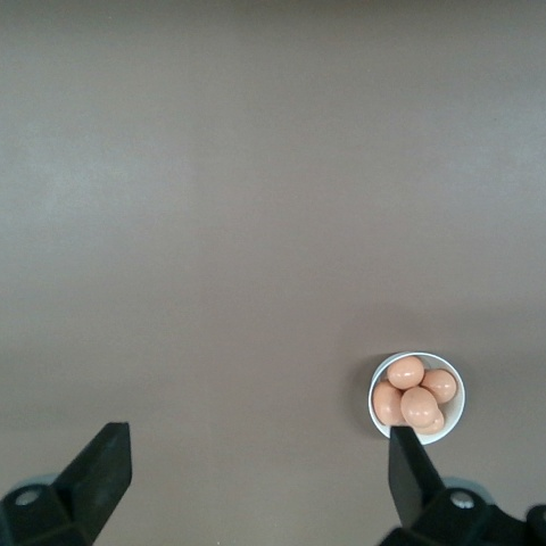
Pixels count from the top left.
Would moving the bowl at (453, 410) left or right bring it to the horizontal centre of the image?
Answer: left
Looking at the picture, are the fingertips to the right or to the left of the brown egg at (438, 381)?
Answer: left
